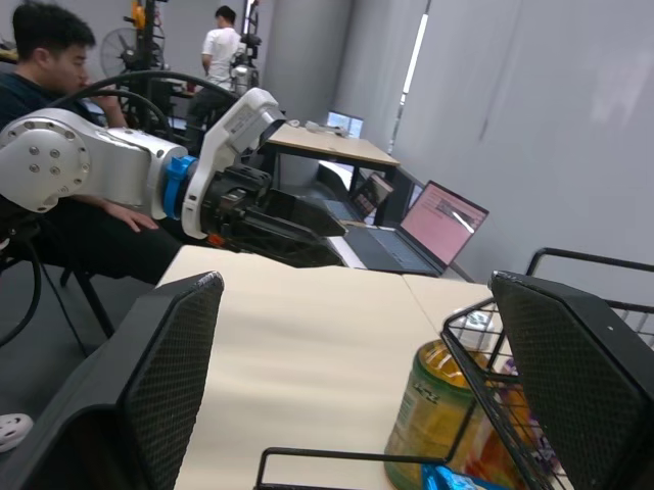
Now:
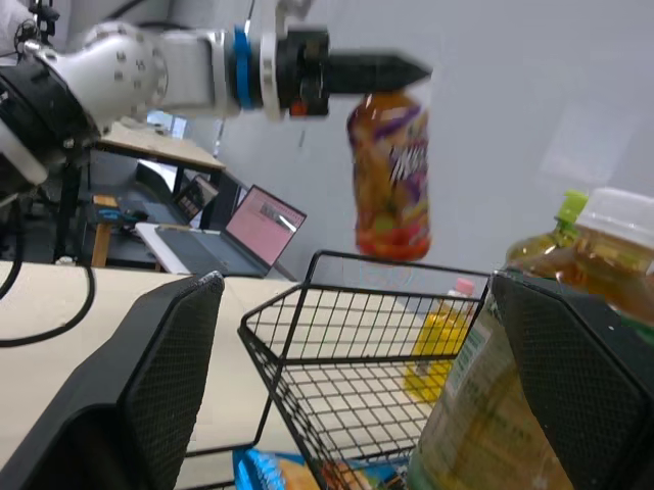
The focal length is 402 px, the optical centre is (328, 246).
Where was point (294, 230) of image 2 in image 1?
[475, 227]
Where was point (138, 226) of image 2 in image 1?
hidden
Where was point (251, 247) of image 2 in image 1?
[427, 244]
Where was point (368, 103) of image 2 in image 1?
moved
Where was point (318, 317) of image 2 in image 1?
hidden
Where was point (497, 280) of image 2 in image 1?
on the gripper
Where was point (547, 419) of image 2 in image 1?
on the gripper
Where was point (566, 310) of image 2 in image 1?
on the gripper
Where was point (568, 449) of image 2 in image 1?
on the gripper
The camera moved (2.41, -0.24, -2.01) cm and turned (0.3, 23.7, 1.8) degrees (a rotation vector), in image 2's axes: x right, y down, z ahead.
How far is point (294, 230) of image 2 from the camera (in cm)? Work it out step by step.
Same point in image 1: (475, 227)
Lens distortion: small
Without the rotation = (475, 227) rotated by (-0.3, -23.7, -1.8) degrees = (302, 228)
Parallax in x = 302 - 294 = 8 px, too small to triangulate
Estimated depth ≈ 113.6 cm
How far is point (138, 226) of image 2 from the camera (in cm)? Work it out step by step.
Same point in image 1: hidden, so can't triangulate
Estimated depth ≈ 123.1 cm
